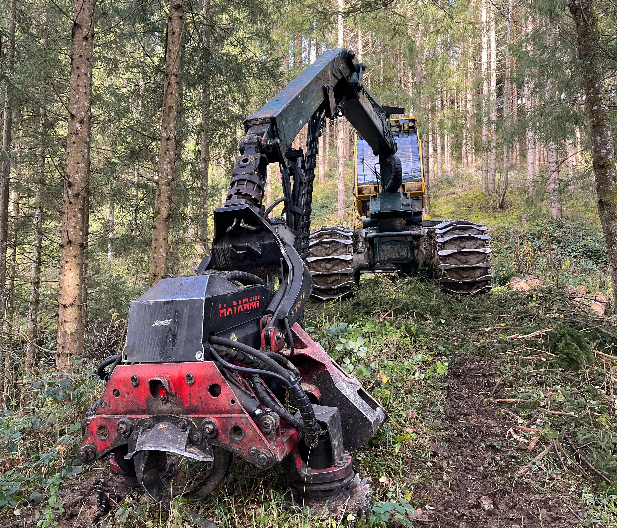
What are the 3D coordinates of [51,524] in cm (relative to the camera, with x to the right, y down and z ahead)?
(-154, 157, 278)

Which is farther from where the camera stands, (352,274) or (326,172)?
(326,172)

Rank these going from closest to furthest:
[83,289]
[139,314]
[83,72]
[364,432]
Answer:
[139,314], [364,432], [83,72], [83,289]

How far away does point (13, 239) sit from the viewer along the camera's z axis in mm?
9984

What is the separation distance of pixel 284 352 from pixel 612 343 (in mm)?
4219

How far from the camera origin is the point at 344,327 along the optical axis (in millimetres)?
5480

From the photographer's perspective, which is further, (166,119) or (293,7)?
(293,7)

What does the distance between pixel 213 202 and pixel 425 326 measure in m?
6.63

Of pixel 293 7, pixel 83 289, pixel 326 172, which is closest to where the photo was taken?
pixel 83 289

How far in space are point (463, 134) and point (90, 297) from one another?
61.3 feet

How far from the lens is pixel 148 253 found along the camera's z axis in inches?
381

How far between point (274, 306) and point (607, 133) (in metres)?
5.19

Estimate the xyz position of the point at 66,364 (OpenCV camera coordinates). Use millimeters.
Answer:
(-2901, 1200, 5531)

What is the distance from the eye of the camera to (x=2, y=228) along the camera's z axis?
892 centimetres

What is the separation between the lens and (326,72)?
451 centimetres

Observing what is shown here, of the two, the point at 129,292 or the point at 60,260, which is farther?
the point at 129,292

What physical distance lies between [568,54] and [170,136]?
7497 millimetres

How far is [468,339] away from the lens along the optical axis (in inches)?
235

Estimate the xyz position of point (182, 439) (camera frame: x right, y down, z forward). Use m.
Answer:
(-0.63, 0.87, 2.30)

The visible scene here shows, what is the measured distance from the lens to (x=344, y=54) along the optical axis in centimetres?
496

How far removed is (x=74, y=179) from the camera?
5.71 m

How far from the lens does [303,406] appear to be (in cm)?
251

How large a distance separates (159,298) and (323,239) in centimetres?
500
